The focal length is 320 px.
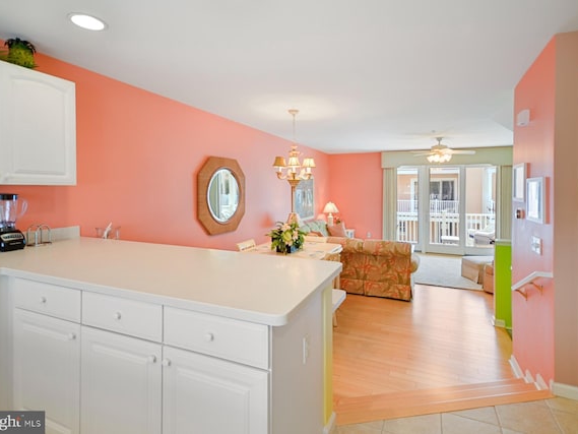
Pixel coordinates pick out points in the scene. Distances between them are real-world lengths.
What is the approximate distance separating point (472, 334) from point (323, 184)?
5.17 metres

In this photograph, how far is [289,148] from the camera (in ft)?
19.9

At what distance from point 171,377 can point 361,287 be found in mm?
3898

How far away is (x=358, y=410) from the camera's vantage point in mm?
1967

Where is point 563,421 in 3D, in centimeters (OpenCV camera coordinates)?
(155, 115, 174)

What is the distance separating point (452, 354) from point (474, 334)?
2.03 feet

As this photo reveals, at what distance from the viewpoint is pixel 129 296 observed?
132 cm

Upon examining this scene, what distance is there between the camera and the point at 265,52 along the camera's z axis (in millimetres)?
2295

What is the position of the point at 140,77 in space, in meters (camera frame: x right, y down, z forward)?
(-1.29, -1.21, 2.82)

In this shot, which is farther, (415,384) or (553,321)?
(415,384)

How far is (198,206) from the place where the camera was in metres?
3.77

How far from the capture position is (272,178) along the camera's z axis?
217 inches

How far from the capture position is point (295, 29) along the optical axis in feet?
6.48

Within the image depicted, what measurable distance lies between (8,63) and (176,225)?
1.91 meters

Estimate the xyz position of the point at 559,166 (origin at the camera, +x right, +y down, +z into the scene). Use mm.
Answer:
(1712, -321, 1956)

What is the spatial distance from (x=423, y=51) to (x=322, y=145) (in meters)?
4.62

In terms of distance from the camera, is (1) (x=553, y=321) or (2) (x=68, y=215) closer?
(1) (x=553, y=321)

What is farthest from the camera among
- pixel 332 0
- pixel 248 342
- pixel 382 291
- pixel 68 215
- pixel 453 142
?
pixel 453 142

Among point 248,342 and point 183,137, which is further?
point 183,137

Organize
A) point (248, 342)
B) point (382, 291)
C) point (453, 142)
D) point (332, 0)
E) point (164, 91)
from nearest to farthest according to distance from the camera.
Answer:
point (248, 342) < point (332, 0) < point (164, 91) < point (382, 291) < point (453, 142)

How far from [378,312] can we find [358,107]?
2621 mm

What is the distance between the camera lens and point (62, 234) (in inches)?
97.8

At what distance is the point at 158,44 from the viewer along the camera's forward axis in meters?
2.20
